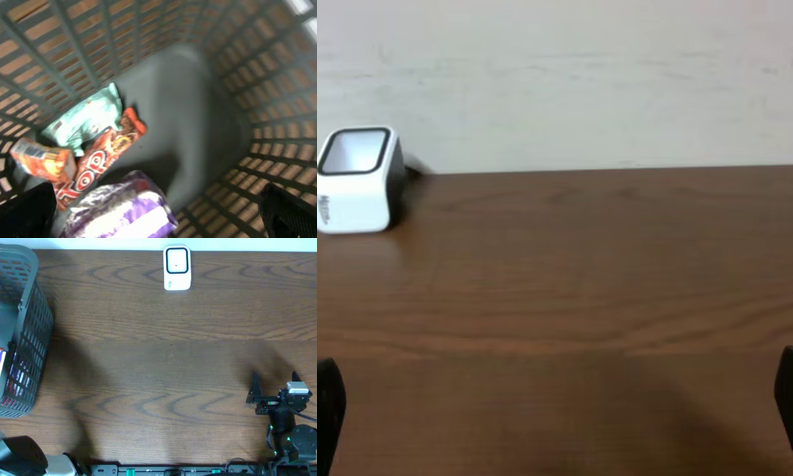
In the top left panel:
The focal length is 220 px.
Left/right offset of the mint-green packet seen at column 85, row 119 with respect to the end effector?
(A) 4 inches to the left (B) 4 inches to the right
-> (A)
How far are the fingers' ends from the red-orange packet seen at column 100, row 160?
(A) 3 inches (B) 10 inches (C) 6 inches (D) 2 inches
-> (B)
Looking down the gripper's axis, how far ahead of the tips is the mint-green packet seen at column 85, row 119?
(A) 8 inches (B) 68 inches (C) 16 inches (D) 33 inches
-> (A)
